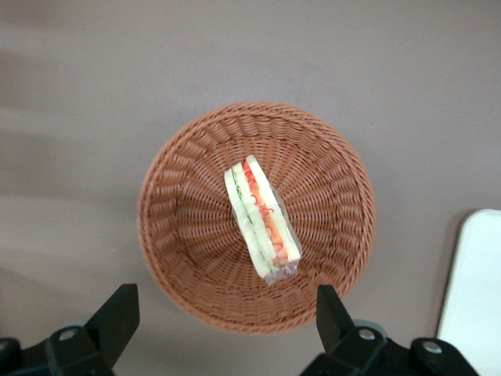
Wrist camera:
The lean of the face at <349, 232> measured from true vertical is 24°.
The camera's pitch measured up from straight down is 6°.
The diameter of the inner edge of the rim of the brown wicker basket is 27.3 cm.
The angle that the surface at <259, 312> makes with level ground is 57°.
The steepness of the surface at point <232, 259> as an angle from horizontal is 2°.
